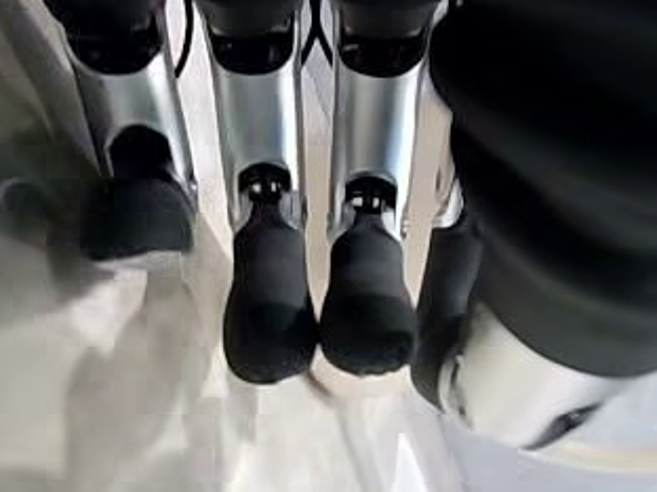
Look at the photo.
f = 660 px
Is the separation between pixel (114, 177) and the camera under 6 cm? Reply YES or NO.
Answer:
NO.
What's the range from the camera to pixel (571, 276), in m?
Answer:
0.068 m.
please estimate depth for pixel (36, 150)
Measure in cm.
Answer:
12.4 cm.
